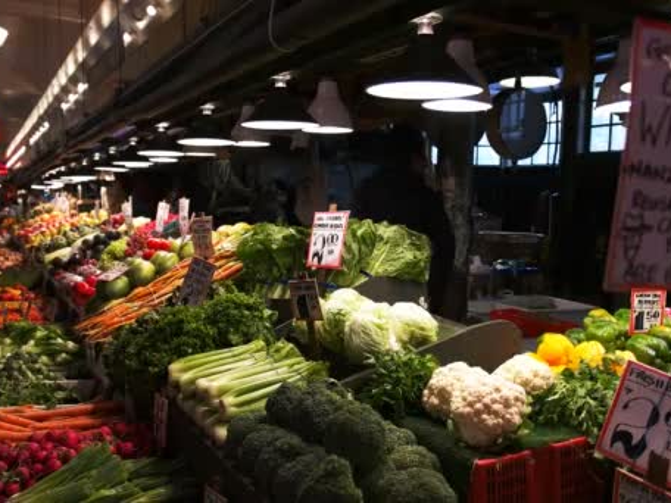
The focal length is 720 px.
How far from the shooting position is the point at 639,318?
9.53 feet

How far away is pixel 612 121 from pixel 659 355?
15.4 m

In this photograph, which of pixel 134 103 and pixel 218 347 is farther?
pixel 134 103

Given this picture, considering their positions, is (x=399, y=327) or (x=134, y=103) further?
(x=134, y=103)

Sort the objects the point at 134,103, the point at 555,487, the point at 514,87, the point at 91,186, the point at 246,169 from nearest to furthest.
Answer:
the point at 555,487 → the point at 514,87 → the point at 134,103 → the point at 246,169 → the point at 91,186

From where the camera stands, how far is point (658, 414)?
5.60 ft

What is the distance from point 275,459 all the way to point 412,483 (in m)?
0.41

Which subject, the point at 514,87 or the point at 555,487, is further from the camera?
the point at 514,87

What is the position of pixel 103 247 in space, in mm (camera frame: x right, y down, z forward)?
(-2550, -40, 7812)

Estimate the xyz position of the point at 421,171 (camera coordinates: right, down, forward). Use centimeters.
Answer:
(82, -76, 686)

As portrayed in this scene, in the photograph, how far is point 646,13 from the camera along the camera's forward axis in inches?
93.6

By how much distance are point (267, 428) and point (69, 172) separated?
51.8 feet

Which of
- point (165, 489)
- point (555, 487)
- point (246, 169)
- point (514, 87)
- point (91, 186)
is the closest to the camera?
point (555, 487)

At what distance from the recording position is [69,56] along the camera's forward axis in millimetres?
12401

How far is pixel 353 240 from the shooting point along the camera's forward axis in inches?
160

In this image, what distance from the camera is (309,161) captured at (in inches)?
372

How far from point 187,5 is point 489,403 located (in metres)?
8.00

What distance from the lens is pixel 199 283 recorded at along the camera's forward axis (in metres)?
3.79

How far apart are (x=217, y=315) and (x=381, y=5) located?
1.66 m

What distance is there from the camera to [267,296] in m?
4.15

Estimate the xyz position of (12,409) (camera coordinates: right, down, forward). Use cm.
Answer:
(-179, 88, 393)

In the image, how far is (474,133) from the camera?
6668mm

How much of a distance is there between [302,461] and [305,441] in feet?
0.54
